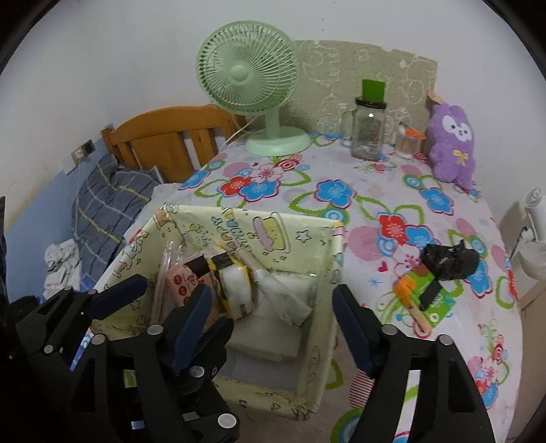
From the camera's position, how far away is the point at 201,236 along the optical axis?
22.7cm

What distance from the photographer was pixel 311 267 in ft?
0.70

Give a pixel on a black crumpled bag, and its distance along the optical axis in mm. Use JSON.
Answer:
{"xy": [450, 260], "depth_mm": 196}

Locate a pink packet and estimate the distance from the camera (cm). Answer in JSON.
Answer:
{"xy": [179, 283], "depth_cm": 16.7}

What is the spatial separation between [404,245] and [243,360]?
0.849 ft

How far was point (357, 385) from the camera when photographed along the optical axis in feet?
0.51

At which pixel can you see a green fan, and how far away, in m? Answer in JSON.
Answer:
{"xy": [249, 85], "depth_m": 0.323}

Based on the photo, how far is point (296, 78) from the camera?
317 mm

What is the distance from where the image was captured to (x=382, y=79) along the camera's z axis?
1.226 feet

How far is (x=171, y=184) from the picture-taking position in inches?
24.22

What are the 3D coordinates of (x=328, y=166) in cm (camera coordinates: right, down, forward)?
(12.2, -14.3, 42.2)

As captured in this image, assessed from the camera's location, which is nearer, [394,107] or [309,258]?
[309,258]

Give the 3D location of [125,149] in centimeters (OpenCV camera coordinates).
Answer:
(-80.9, -46.6, 88.9)

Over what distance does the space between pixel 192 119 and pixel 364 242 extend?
69.4cm

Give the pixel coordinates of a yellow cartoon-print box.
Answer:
[307,368]

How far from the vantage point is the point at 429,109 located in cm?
36.5

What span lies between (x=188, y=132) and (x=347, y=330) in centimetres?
85.6

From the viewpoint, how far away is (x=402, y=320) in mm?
192

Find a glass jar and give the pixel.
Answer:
(369, 133)

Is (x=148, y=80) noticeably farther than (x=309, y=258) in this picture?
Yes

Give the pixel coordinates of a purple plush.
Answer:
(452, 146)

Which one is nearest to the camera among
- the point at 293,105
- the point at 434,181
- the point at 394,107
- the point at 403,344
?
the point at 403,344

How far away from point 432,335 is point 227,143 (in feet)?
2.44
